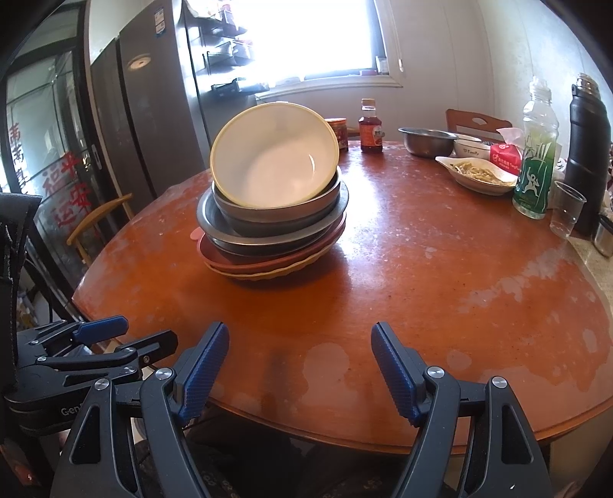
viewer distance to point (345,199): 20.3 cm
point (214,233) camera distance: 18.1 cm
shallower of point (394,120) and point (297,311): Point (297,311)
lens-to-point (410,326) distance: 15.7 cm
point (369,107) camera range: 49.8 cm
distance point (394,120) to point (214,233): 142.8 cm
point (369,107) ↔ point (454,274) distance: 51.6 cm
